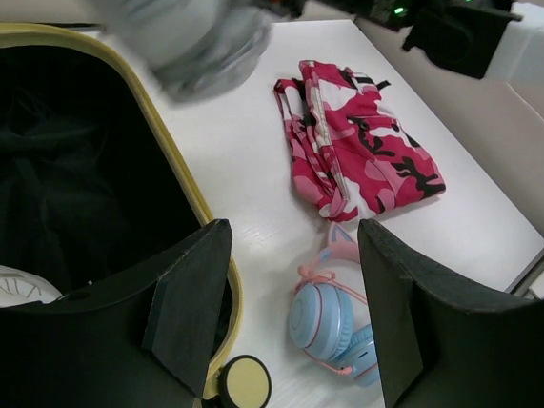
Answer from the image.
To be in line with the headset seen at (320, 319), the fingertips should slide 2.0 cm right.
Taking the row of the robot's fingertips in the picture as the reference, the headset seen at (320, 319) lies below it.
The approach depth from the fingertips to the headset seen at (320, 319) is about 5.7 cm.
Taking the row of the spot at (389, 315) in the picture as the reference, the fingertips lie above it.
